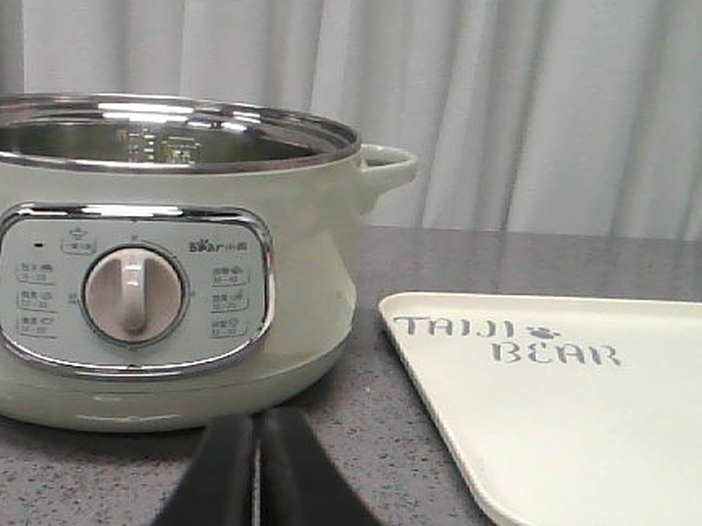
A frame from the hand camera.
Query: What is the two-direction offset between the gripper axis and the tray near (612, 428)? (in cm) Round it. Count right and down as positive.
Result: (+19, +15)
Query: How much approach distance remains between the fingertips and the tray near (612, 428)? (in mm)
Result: 244
